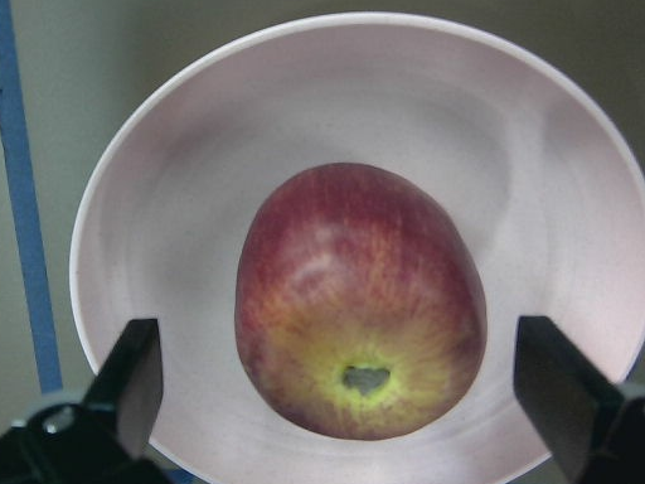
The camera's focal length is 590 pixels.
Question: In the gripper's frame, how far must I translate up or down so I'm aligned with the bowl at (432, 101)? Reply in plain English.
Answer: The up/down move of the end effector in its own frame that lines it up with the bowl at (432, 101) is 59 millimetres up.

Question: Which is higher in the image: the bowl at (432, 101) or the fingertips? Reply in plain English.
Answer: In the image, the bowl at (432, 101) appears higher than the fingertips.

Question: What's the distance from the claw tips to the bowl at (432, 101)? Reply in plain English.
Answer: The straight-line distance between the gripper tips and the bowl at (432, 101) is 79 millimetres.

